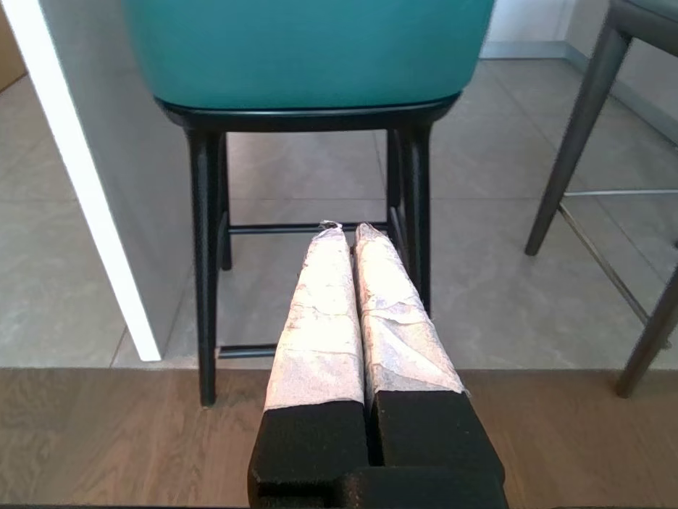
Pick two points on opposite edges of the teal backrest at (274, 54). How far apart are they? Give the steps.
Actual size ≈ 35.7 cm
Edges: (135, 54), (478, 54)
Size in the image = 478 - 135 = 343 px
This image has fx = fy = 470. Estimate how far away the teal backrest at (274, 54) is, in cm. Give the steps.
Distance = focal length * actual size / size in the image = 470 * 35.7 / 343 = 48.9 cm
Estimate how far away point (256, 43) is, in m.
0.442
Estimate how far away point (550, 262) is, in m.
1.155
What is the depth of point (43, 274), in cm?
114.7
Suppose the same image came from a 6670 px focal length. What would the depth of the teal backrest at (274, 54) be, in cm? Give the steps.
Distance = focal length * actual size / size in the image = 6670 * 35.7 / 343 = 694.2 cm
